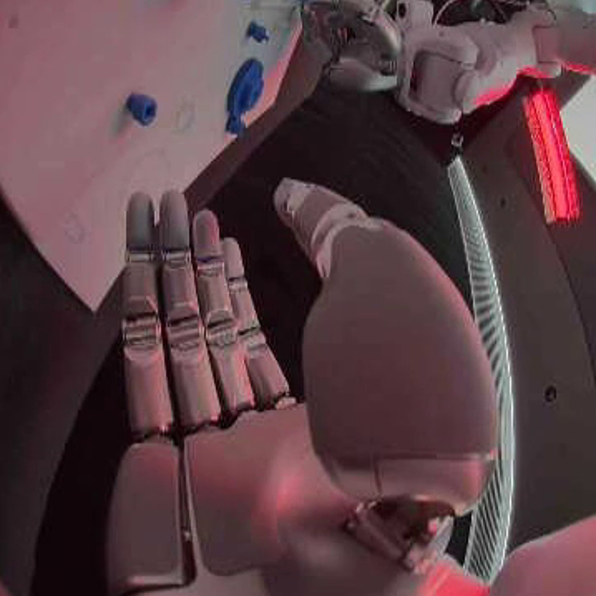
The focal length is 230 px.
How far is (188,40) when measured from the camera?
3.80 inches

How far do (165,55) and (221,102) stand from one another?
120mm

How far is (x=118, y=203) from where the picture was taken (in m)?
0.131

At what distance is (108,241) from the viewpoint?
140mm

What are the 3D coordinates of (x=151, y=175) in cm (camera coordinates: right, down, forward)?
(-12.7, -8.3, 15.6)

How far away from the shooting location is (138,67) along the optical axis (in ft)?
0.248

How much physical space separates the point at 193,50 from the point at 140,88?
0.050 m

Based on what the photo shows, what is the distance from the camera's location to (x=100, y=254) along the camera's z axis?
136mm

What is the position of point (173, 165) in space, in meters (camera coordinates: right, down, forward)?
(-0.122, -0.102, 0.181)

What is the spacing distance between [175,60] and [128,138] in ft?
0.170

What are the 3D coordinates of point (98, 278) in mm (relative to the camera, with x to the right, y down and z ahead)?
(-173, -10, 147)

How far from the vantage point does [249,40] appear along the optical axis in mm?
161

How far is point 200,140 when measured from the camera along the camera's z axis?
203 mm

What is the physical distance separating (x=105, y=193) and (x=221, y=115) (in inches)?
6.37

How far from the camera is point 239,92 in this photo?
0.197 m

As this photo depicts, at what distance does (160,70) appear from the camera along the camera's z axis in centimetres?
9.2
